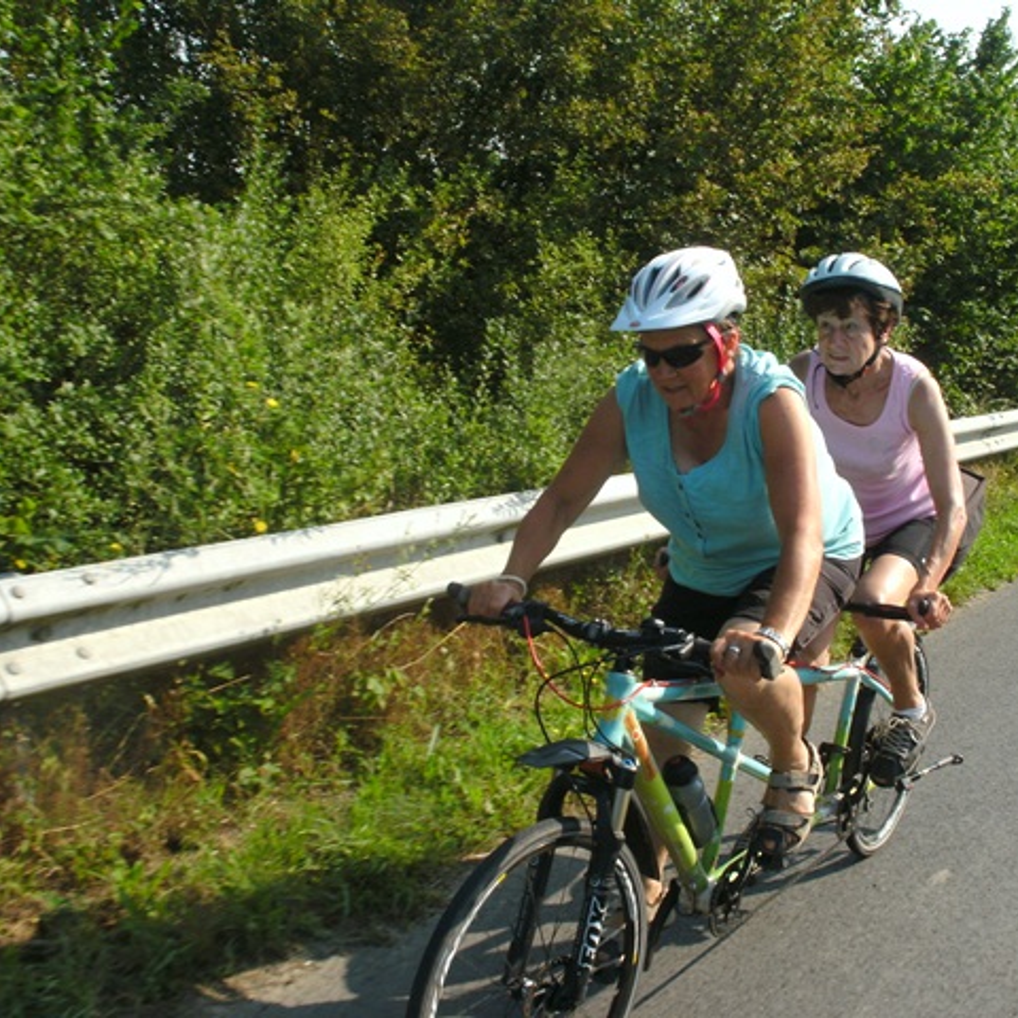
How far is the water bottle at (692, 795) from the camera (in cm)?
373.6
